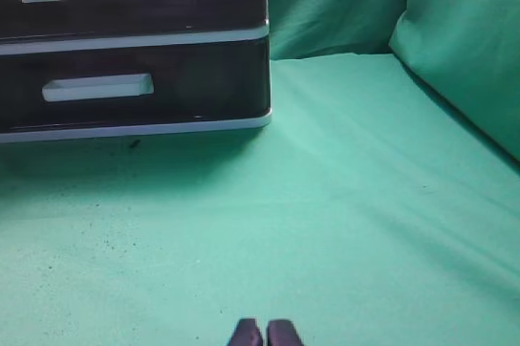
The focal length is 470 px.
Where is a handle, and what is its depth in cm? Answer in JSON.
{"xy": [121, 85], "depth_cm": 43.4}
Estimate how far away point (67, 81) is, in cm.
45.5
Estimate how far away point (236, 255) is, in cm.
33.8
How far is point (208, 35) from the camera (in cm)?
43.5
